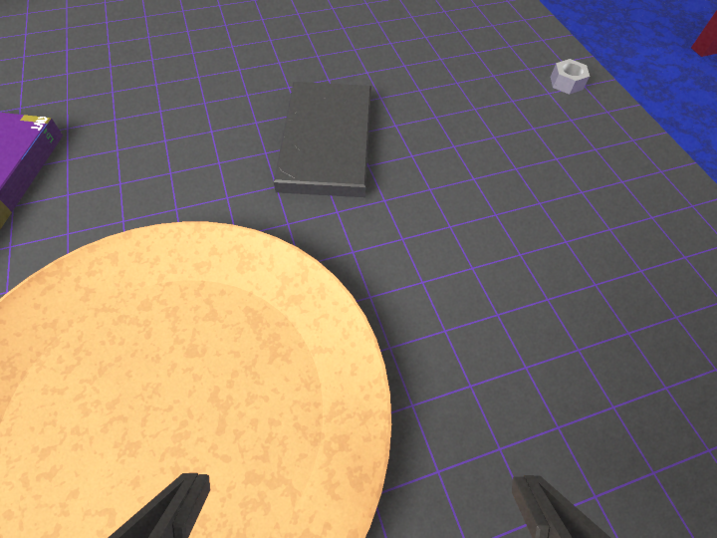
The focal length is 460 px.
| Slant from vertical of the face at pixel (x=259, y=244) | 62° |
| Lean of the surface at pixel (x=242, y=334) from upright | 90° |
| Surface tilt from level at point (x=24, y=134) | 0° |
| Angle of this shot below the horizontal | 58° |
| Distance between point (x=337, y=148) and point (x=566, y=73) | 13.1 cm |
